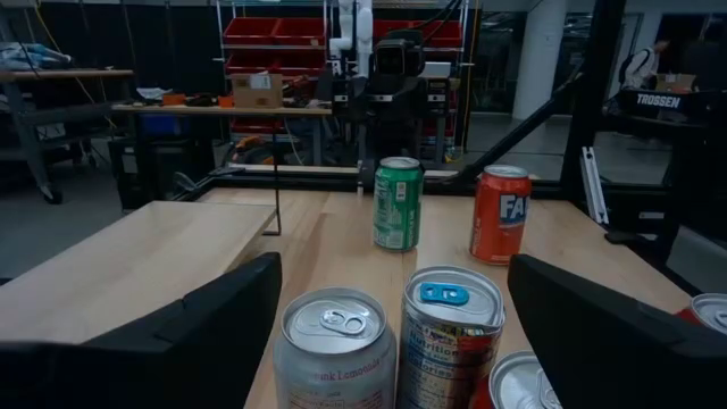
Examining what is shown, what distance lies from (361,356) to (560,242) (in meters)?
0.483

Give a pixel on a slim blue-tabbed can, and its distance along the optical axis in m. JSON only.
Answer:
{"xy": [451, 334], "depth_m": 0.175}

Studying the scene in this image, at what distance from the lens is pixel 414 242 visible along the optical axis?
0.521 metres

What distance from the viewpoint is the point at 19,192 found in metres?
3.074

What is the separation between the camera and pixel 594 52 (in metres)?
0.640

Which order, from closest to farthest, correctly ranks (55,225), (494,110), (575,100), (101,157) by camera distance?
(575,100)
(55,225)
(101,157)
(494,110)

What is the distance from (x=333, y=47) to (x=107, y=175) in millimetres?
2601

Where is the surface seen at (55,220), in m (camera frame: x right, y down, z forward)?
(-2.222, 0.092, 2.599)

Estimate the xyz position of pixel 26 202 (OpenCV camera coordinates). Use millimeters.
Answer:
(-2704, -42, 2900)

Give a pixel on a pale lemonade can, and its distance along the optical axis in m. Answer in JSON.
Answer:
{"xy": [336, 355], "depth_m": 0.172}

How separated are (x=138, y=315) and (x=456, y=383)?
0.880 feet

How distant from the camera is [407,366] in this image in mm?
197

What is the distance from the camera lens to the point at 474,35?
4.467 m

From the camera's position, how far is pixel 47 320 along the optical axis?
296mm

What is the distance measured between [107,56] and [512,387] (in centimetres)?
520.3

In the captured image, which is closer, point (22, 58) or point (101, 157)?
point (22, 58)

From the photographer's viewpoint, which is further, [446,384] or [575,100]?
[575,100]

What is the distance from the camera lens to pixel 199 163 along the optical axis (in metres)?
2.842

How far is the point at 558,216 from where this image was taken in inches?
25.78
